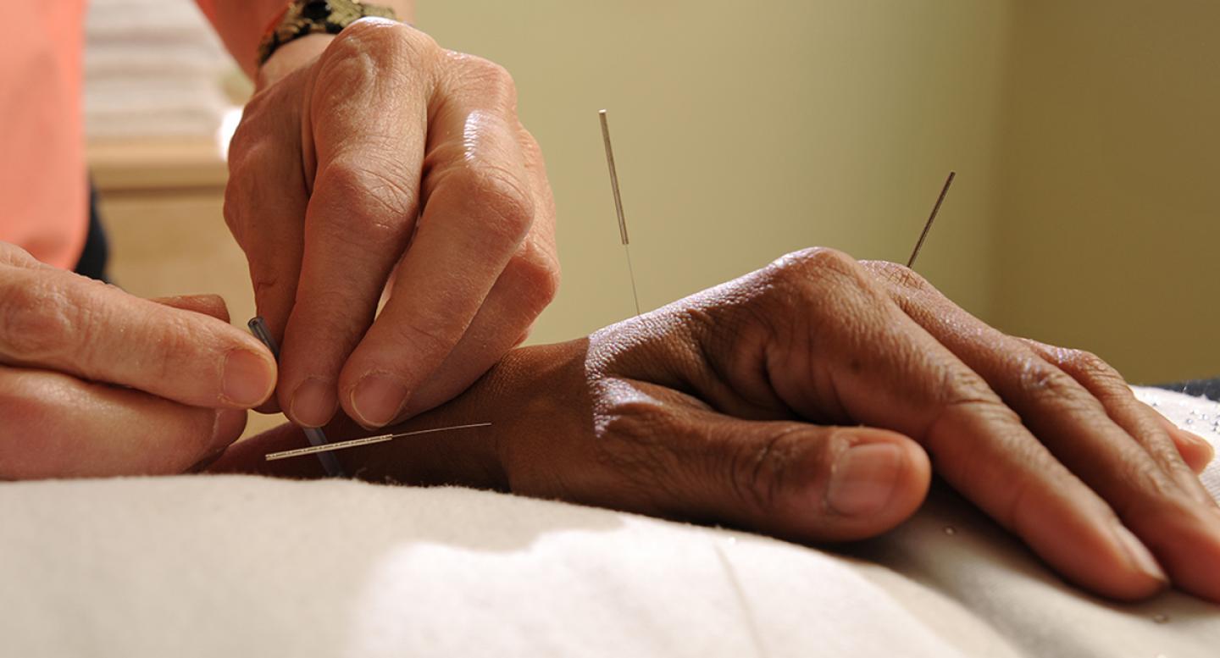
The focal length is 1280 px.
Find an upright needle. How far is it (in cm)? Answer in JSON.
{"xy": [618, 205], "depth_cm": 32.0}
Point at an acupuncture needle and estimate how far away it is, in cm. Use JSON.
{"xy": [366, 443], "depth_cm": 27.7}
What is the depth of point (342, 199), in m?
0.26
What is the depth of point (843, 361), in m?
0.23
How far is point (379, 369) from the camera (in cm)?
25.9
